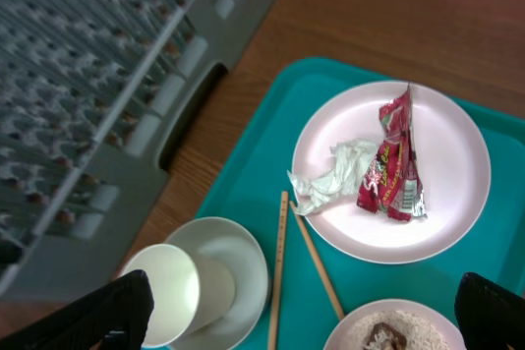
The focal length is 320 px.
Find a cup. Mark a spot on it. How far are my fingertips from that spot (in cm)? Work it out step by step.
Where the fingertips would meet: pixel (301, 288), depth: about 9.5 cm
Cup: pixel (192, 282), depth: about 24.6 cm
Forward = object depth - fingertip depth = 24.6 - 9.5 = 15.1 cm
Right of the fingertips: about -8.5 cm
Down from the fingertips: about 5.1 cm
Distance = sqrt(forward^2 + right^2 + down^2) = sqrt(15.1^2 + (-8.5)^2 + 5.1^2) = 18.1 cm
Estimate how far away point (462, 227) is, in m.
0.282
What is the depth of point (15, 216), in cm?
37.9
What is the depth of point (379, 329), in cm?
25.5
